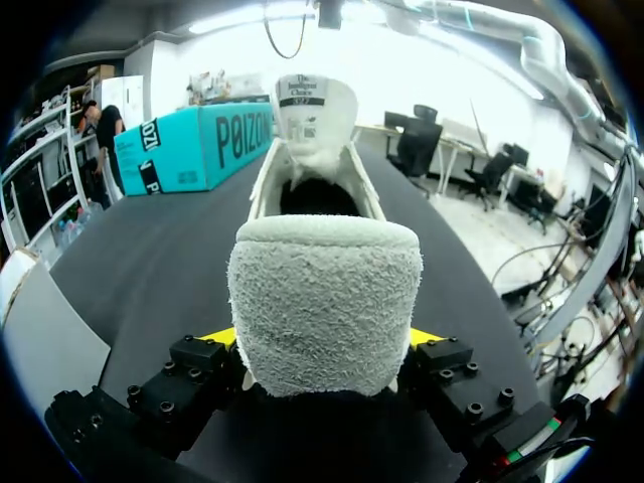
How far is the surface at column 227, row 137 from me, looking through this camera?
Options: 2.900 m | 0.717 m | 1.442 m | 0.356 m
0.356 m
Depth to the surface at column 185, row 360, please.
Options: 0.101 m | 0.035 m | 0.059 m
0.059 m
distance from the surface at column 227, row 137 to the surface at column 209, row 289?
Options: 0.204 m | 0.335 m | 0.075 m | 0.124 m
0.335 m
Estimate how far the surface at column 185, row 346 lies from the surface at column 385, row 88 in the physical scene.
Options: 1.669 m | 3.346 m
3.346 m
